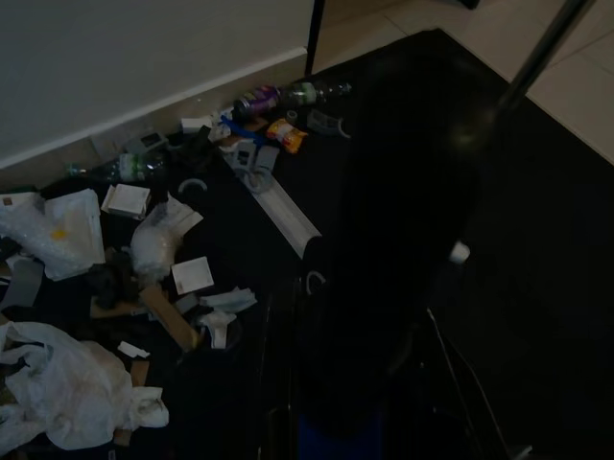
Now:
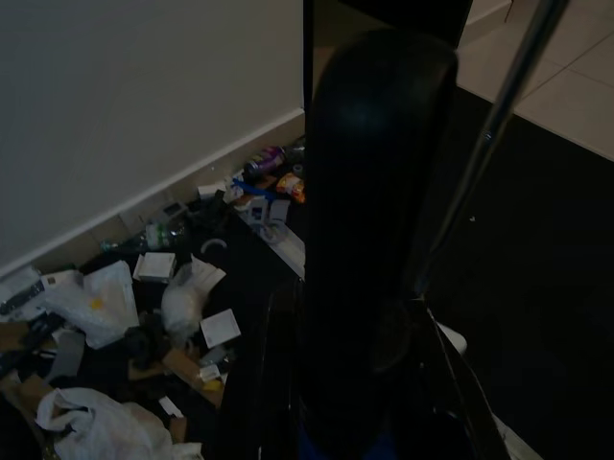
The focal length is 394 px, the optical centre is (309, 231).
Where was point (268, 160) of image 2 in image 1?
[261, 100]
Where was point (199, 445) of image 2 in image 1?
[159, 390]
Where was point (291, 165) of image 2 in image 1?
[285, 110]
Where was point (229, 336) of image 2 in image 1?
[202, 285]
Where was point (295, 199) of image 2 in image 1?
[286, 148]
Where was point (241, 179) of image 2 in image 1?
[229, 117]
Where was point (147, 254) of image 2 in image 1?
[118, 185]
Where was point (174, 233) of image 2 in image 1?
[150, 166]
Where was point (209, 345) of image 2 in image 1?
[179, 291]
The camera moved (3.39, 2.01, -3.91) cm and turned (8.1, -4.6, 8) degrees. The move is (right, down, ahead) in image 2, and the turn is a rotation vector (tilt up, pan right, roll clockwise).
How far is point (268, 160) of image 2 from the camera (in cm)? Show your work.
Match in image 1: (261, 100)
Lens distortion: small
Corrected for the turn = (261, 100) rotated by (-8.1, 4.6, -8) degrees = (281, 165)
Parallax in x = 281 - 268 = 13 px
Pixels from centre = 281 - 309 = -28 px
Depth = (focal length · move right - pixels from centre · move ahead) / parallax = (394 · 3.39 - (-28) · (-3.91)) / 13 = (1335.66 - 109.48) / 13 = 1226.18 / 13 = 94.3 cm
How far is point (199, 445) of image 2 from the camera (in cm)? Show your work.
Match in image 1: (159, 390)
Lens distortion: small
Corrected for the turn = (159, 390) rotated by (-8.1, 4.6, -8) degrees = (213, 473)
Parallax in y = 473 - 445 = 28 px
Pixels from centre = 473 - 231 = 242 px
Depth = (focal length · move down - pixels from centre · move ahead) / parallax = (394 · 2.01 - 242 · (-3.91)) / 28 = (791.94 - (-946.22)) / 28 = 1738.16 / 28 = 62.1 cm
